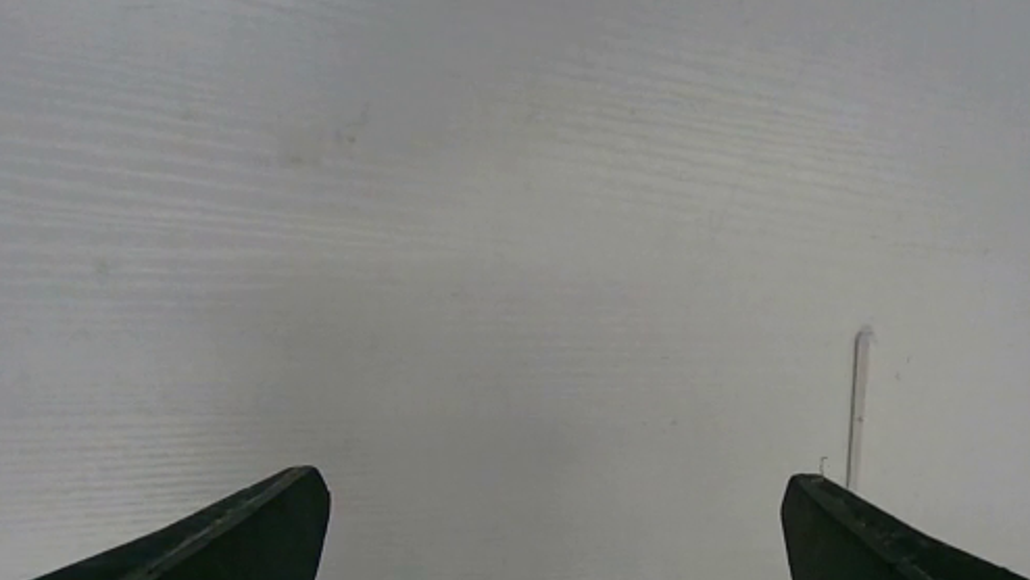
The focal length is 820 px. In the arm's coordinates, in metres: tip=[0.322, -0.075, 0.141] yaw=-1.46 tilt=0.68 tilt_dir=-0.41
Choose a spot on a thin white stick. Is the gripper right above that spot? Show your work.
Thin white stick: at (866, 334)
Where the gripper would land: (426, 339)
Error right in the picture ≈ 0.169 m
Error up in the picture ≈ -0.012 m
Picture right, in the arm's axes = (cos(yaw), sin(yaw)) = (cos(-1.46), sin(-1.46)) = (0.111, -0.994)
Picture up, in the arm's axes = (-sin(yaw), cos(yaw)) = (0.994, 0.111)
Move = error right · picture right + error up · picture up = 0.169 · (0.111, -0.994) + (-0.012) · (0.994, 0.111) = (0.007, -0.169) m
Goal = tip + move = (0.322, -0.075) + (0.007, -0.169) = (0.329, -0.244) m
Distance to move = √(0.007² + (-0.169)²) = 0.169 m
Lined up (within 0.02 m)? 0.169 ≥ 0.02, so no
